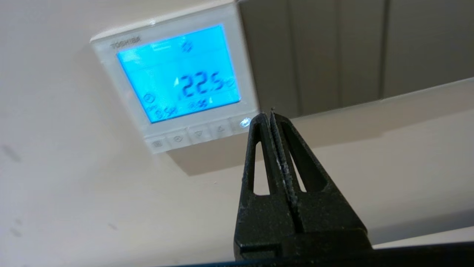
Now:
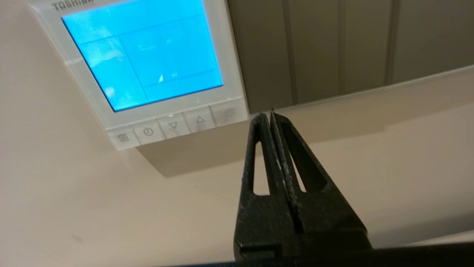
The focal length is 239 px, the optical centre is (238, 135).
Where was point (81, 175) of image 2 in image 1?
[120, 174]
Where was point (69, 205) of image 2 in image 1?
[109, 199]
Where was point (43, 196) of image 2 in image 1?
[88, 191]
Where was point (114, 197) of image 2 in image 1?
[146, 193]
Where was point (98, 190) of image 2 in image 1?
[133, 187]
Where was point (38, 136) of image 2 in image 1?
[88, 142]
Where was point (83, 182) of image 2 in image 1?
[122, 180]
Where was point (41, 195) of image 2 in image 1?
[87, 191]
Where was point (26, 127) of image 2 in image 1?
[79, 135]
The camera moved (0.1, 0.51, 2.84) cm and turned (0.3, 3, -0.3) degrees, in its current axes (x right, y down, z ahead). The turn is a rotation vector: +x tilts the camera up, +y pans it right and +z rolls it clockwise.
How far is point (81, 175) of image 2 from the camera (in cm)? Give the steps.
Match in image 1: (120, 174)
Lens distortion: small
With the camera's turn undone = (120, 174) rotated by (-0.3, -3, 0.3) degrees = (104, 176)
Parallax in x = 104 - 81 = 23 px
Pixels from centre = 104 - 238 = -134 px
Depth = (focal length * move right - pixels from centre * move ahead) / parallax = (239 * 0.1 - (-134) * 2.84) / 23 = (23.9 - (-380.56)) / 23 = 404.46 / 23 = 17.6 cm
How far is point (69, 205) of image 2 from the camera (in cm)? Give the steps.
Match in image 1: (109, 199)
Lens distortion: small
With the camera's turn undone = (109, 199) rotated by (-0.3, -3, 0.3) degrees = (92, 202)
Parallax in x = 92 - 69 = 23 px
Pixels from centre = 92 - 238 = -146 px
Depth = (focal length * move right - pixels from centre * move ahead) / parallax = (239 * 0.1 - (-146) * 2.84) / 23 = (23.9 - (-414.64)) / 23 = 438.54 / 23 = 19.1 cm
